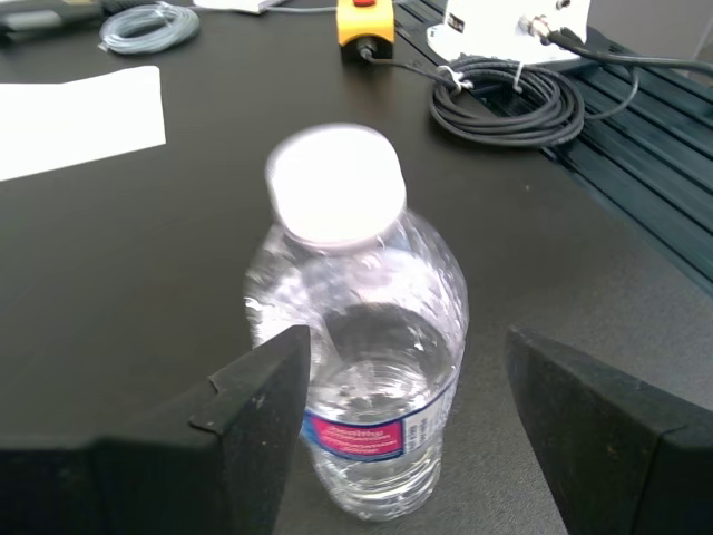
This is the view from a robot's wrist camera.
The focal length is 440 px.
Nearer to camera: the surface at (59, 233), or the surface at (70, 305)?
Options: the surface at (70, 305) | the surface at (59, 233)
Answer:
the surface at (70, 305)
Estimate the camera's range to the surface at (447, 196).
Options: 531 mm | 376 mm
Answer:
376 mm
In three-dimensional space, how far apart are the surface at (214, 95) and the surface at (538, 214)?
Options: 1821 mm | 397 mm | 850 mm
Answer:
397 mm
I'm checking: the surface at (214, 95) further than 200 mm from the camera?
Options: Yes | No
Answer:
Yes
